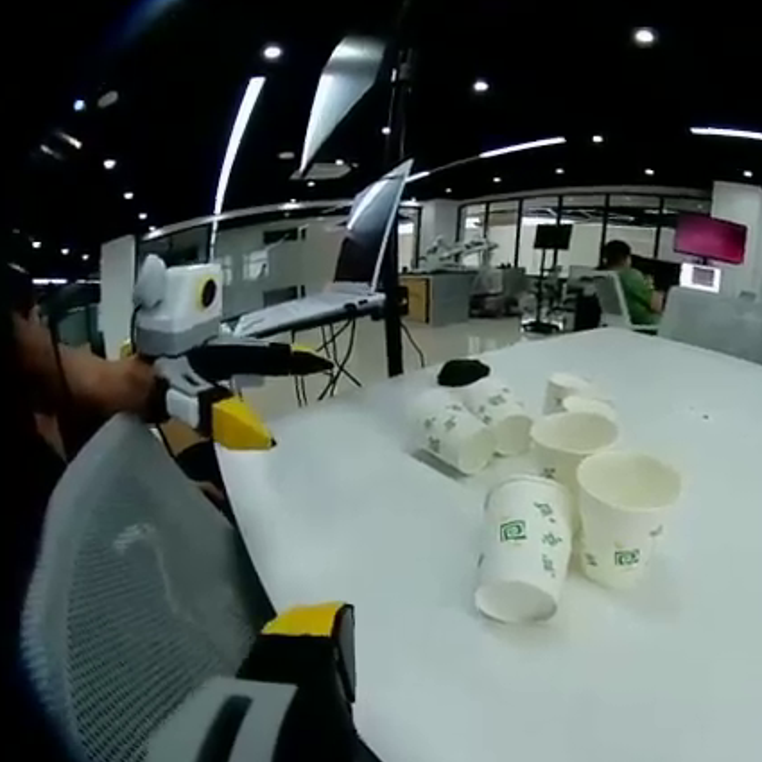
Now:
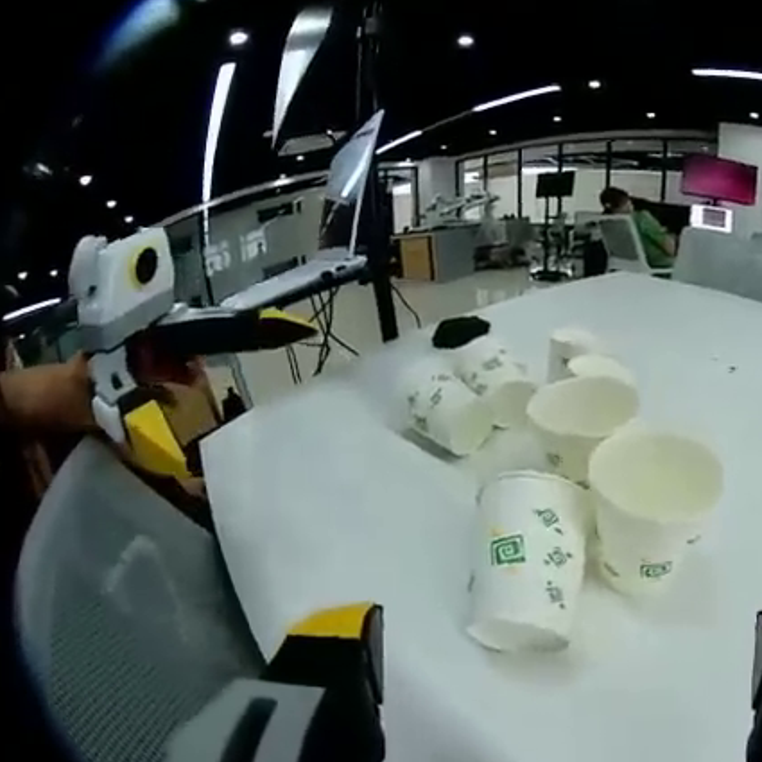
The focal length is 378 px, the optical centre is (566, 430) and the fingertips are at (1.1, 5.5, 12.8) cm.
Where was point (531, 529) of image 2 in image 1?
[532, 517]
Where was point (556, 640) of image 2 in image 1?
[547, 607]
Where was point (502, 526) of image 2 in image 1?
[509, 514]
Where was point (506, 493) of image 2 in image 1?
[511, 492]
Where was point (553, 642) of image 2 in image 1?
[544, 610]
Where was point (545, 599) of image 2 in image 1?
[541, 568]
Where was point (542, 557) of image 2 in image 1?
[540, 537]
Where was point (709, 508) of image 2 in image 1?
[669, 502]
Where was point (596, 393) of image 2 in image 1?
[584, 424]
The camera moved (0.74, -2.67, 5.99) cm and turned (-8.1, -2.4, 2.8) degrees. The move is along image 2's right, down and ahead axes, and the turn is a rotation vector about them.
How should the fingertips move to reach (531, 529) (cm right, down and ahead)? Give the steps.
Same point in image 1: (532, 517)
Lens distortion: small
Without the rotation = (532, 517) rotated by (8.1, 2.4, -2.8) degrees = (551, 463)
Disparity in y = 463 - 529 = -66 px
Pixels from centre = 463 - 430 = 33 px
Depth = (focal length * move down - pixels from centre * move ahead) / disparity = (378 * (-2.67) - 33 * 5.99) / (-66) = (-1009.26 - 197.67) / (-66) = -1206.93 / (-66) = 18.3 cm
Right of the camera: about -1.8 cm
Down from the camera: about 5.0 cm
From the fingertips = (right, down, depth) - fingertips = (-1.8, 5.0, 18.3) - (1.1, 5.5, 12.8) = (-2.9, -0.5, 5.5) cm
Between the fingers? no
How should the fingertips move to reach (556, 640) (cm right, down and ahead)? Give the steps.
Same point in image 1: (547, 607)
Lens distortion: too large to triangulate
Depth by eye: about 16.7 cm
Right of the camera: about -0.5 cm
Down from the camera: about 10.5 cm
From the fingertips = (right, down, depth) - fingertips = (-0.5, 10.5, 16.7) - (1.1, 5.5, 12.8) = (-1.6, 5.0, 3.9) cm
Between the fingers? no
